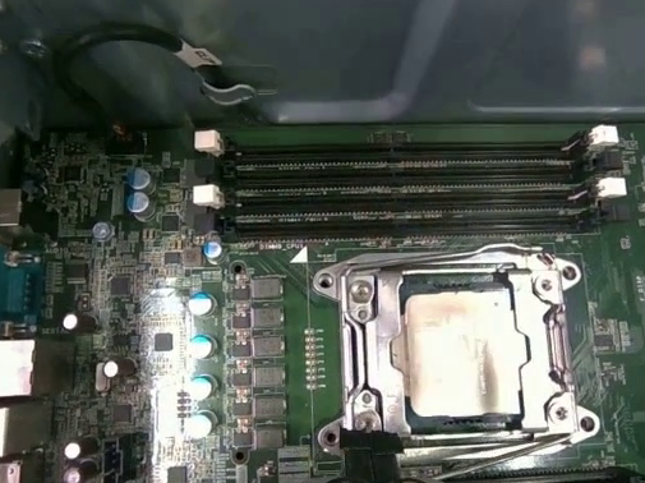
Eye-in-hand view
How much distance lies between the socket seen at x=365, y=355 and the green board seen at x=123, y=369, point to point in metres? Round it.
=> 0.08 m
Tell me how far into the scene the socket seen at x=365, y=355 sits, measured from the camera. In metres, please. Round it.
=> 0.18 m
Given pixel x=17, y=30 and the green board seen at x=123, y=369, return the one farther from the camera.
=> the green board seen at x=123, y=369
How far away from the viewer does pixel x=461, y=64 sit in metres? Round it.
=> 0.17 m
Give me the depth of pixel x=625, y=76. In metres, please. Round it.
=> 0.18 m
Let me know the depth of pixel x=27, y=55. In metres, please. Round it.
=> 0.15 m
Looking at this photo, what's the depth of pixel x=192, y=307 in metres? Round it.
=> 0.18 m
